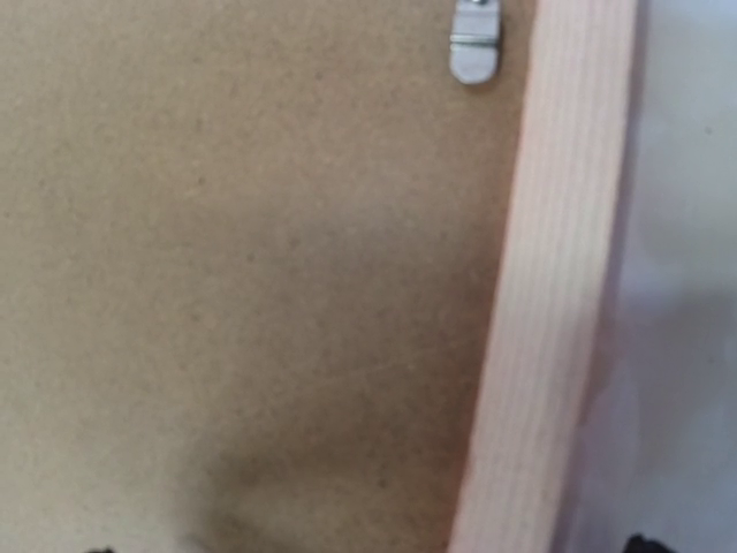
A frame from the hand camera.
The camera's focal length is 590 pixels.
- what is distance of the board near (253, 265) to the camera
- 10.6cm
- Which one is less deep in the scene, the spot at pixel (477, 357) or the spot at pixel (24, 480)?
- the spot at pixel (477, 357)
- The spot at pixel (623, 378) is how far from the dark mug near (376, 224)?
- I don't see a dark mug.
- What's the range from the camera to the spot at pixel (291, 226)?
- 10.5cm
